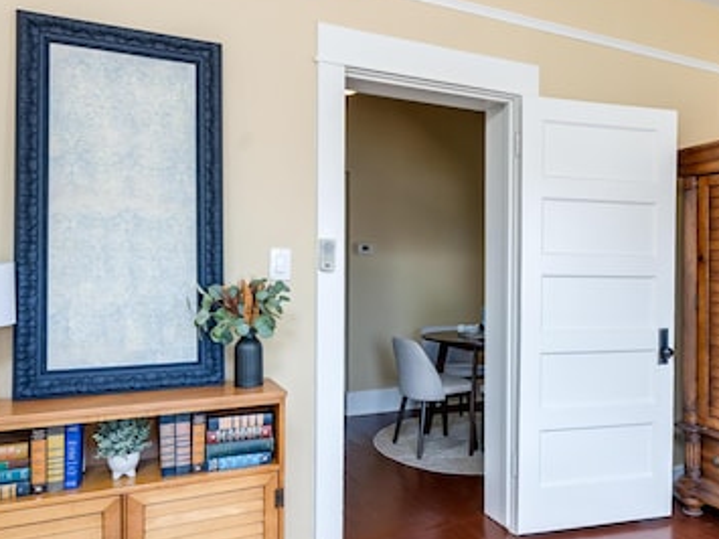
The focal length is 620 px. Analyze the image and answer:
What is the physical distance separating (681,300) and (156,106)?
114 inches

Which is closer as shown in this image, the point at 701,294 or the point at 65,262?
the point at 65,262

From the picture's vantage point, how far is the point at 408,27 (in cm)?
278

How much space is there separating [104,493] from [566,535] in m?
2.07

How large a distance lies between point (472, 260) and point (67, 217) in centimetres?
428

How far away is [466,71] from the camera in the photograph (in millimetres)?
2847

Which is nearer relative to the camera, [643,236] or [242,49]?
[242,49]

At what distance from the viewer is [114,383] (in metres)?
2.27

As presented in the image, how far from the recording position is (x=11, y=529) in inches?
76.7

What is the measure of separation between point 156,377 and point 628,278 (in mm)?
2207

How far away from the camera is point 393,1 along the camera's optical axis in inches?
109

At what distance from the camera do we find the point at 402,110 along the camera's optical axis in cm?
577

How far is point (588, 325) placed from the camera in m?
2.98

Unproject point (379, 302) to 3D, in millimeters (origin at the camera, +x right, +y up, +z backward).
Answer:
(212, -306, -5703)

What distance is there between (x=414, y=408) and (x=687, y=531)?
300 cm

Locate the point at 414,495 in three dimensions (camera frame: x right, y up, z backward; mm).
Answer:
(331, -1309, -3590)

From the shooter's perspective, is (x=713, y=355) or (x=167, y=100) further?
(x=713, y=355)

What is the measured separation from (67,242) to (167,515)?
959mm

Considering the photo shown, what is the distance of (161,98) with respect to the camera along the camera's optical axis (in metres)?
2.37

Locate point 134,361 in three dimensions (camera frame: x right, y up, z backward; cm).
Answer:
(-76, -32, -232)

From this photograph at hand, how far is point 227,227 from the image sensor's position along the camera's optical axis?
2498 millimetres
